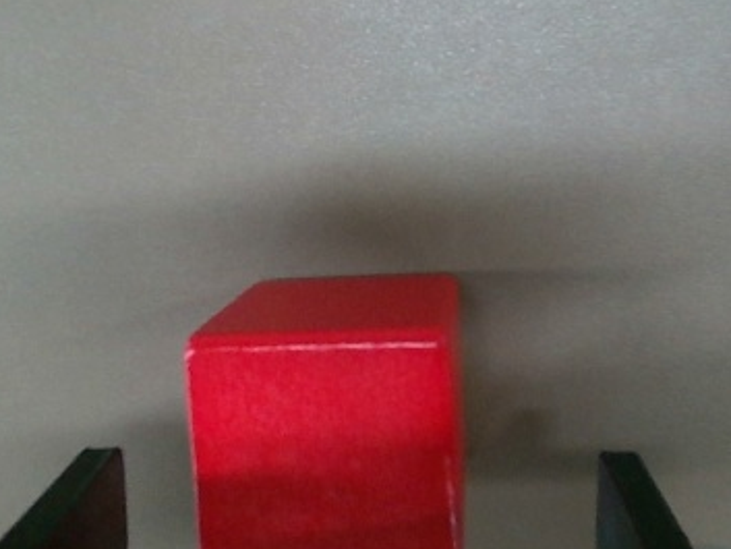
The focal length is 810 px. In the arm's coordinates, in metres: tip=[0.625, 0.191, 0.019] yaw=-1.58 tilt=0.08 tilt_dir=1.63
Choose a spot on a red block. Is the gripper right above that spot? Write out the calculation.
Red block: at (328, 431)
Spot straight below the gripper: (364, 469)
Error right in the image ≈ -0.001 m
Error up in the image ≈ 0.021 m
Image right, in the arm's axes = (cos(yaw), sin(yaw)) = (cos(-1.58), sin(-1.58)) = (-0.009, -1.000)
Image up, in the arm's axes = (-sin(yaw), cos(yaw)) = (1.000, -0.009)
Move = error right · image right + error up · image up = -0.001 · (-0.009, -1.000) + 0.021 · (1.000, -0.009) = (0.021, 0.001) m
Goal = tip + move = (0.625, 0.191) + (0.021, 0.001) = (0.646, 0.192) m
Distance to move = √(0.021² + 0.001²) = 0.021 m
Lined up (within 0.02 m)? 0.021 ≥ 0.02, so no
